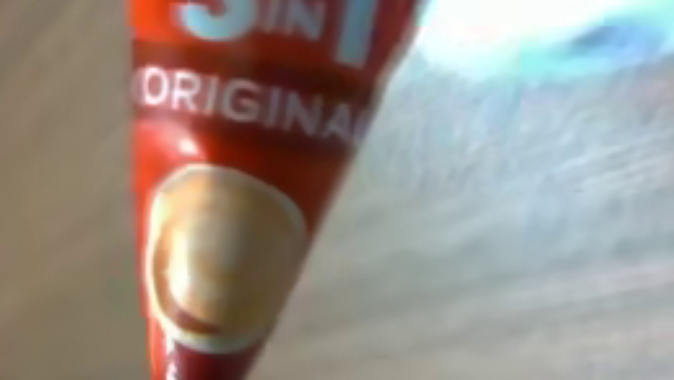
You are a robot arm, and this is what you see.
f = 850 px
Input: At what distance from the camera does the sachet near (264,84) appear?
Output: roughly 0.075 metres
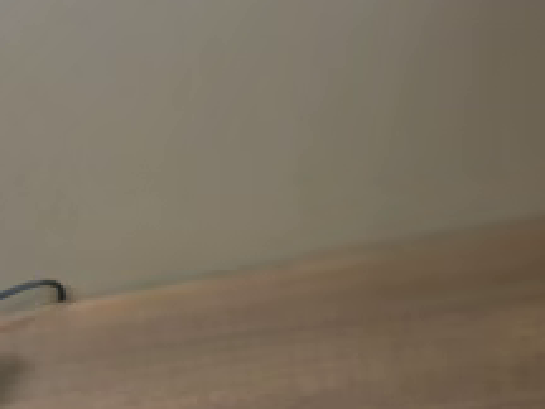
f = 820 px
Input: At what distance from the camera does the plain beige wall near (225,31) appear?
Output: roughly 0.571 metres
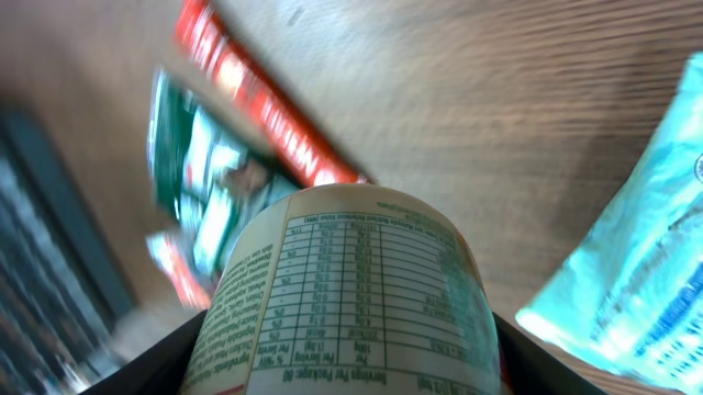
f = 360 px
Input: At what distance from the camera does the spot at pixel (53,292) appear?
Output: roughly 0.413 metres
